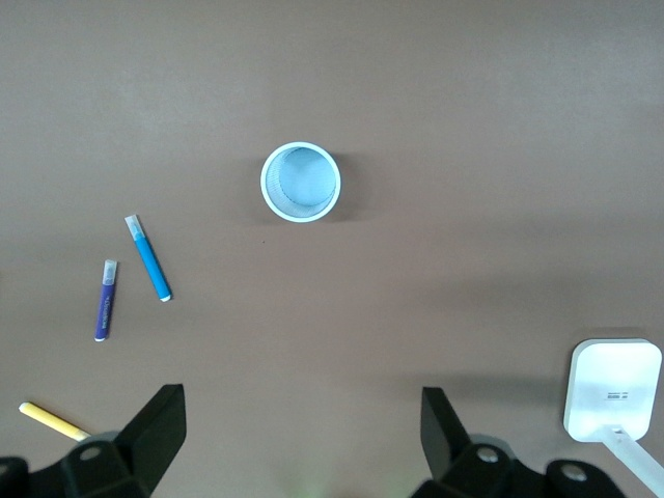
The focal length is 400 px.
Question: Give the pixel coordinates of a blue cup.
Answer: (302, 184)

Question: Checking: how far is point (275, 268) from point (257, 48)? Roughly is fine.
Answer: 29cm.

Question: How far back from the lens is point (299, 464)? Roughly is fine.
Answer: 66cm.

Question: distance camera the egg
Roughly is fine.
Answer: There isn't an egg in this view.

